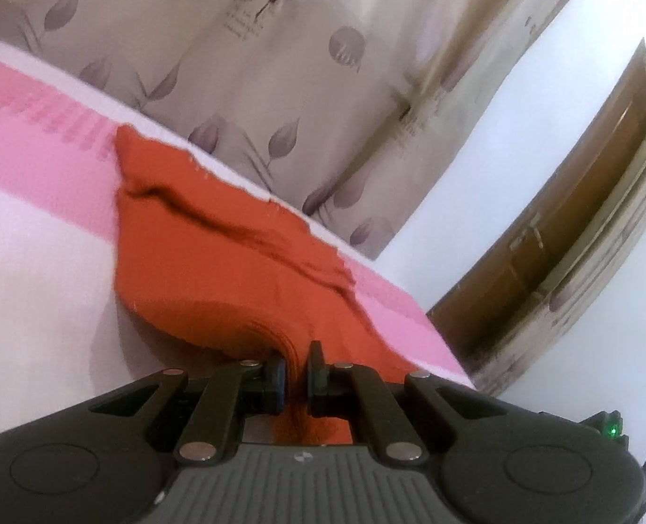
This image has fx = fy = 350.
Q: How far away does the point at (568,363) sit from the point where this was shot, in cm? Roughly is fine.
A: 153 centimetres
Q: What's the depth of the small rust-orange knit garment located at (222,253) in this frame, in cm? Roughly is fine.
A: 37 centimetres
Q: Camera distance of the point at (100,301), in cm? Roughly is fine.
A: 21 centimetres
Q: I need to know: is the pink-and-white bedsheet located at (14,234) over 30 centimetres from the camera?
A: no
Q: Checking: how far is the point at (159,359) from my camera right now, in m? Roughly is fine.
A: 0.22 metres
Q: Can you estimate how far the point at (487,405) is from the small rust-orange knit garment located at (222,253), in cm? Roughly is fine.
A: 33 centimetres
